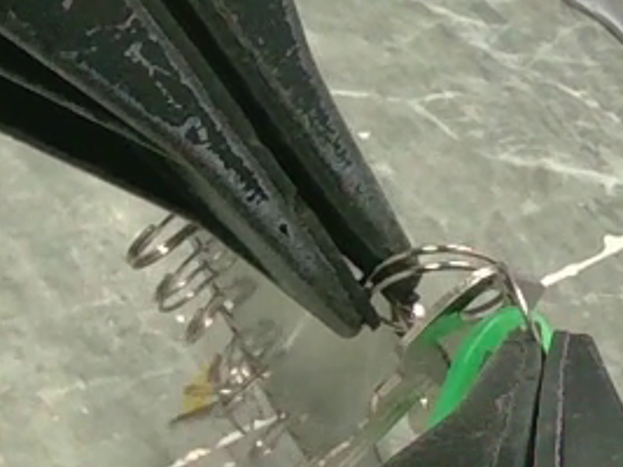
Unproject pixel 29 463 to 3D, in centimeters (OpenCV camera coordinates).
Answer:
(-8.7, 7.5, 36.5)

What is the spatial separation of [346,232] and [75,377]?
0.849 ft

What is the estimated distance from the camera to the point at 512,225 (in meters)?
0.477

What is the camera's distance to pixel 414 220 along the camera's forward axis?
0.462 meters

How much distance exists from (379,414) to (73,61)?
0.219 ft

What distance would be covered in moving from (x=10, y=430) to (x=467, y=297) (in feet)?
0.837

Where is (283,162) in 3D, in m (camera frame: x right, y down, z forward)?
(-0.003, -0.009, 0.136)

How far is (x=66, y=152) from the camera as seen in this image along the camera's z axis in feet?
0.534

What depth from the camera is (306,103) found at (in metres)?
0.133

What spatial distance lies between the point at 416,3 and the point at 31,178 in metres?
0.216

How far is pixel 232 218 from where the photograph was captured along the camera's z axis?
0.144 metres

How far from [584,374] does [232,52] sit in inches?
2.23

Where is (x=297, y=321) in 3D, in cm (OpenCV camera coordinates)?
(-0.1, 1.4, 17.1)

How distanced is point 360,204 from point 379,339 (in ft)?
0.082

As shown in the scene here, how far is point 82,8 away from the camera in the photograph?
0.118m

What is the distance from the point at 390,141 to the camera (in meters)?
0.481

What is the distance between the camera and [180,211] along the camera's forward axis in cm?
16.2

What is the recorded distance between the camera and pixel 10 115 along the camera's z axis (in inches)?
6.38
